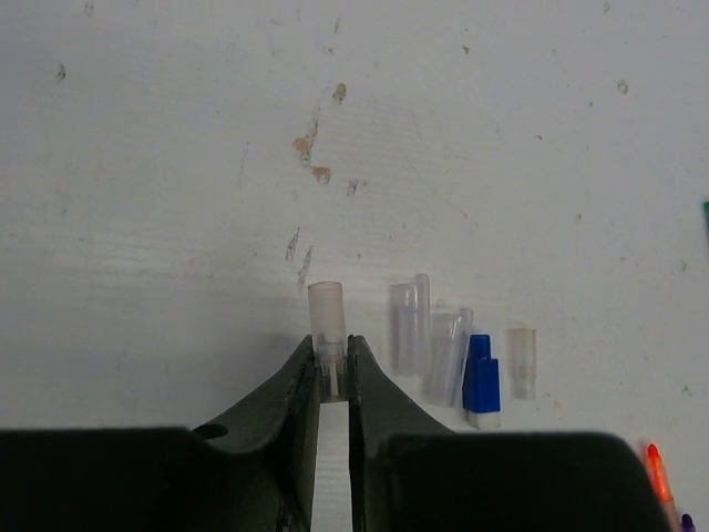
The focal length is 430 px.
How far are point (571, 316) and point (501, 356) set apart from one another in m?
0.04

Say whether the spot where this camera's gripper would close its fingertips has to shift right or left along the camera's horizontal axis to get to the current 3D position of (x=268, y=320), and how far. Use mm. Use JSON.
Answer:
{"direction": "left", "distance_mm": 29}

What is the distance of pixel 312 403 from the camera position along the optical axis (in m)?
0.12

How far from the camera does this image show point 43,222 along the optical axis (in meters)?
0.15

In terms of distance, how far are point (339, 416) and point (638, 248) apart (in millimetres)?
180

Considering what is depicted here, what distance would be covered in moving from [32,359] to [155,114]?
3.90 inches

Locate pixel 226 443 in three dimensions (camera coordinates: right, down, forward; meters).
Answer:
(-0.020, 0.026, 0.063)

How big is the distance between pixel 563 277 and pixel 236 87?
0.17m

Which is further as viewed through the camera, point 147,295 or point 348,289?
point 348,289

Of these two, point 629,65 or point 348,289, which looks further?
point 629,65

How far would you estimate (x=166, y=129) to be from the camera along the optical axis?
167 mm

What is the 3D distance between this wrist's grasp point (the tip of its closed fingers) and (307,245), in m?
0.05

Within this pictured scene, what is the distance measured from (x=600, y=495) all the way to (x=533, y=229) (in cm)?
19.5

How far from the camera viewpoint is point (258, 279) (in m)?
0.17

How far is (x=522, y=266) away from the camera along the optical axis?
0.21m

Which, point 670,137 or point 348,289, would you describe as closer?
point 348,289

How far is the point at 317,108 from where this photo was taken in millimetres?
184

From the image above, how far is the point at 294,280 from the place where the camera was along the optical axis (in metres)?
0.18

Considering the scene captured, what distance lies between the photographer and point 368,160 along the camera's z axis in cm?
18.9

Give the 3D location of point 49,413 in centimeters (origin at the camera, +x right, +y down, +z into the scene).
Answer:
(-10.9, 5.0, 14.8)

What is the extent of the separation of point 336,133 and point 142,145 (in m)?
0.08

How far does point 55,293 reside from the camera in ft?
0.50

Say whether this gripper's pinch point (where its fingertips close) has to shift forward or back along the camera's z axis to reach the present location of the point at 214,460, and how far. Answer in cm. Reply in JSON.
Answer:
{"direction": "back", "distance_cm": 10.7}

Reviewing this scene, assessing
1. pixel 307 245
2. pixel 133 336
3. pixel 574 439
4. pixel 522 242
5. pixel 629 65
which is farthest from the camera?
pixel 629 65

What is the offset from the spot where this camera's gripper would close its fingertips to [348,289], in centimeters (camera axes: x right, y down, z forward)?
(0.3, -1.6, 3.4)

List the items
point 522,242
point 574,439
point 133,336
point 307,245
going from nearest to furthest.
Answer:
point 574,439 → point 133,336 → point 307,245 → point 522,242

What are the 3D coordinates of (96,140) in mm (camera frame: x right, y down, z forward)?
(-99, -48, 159)
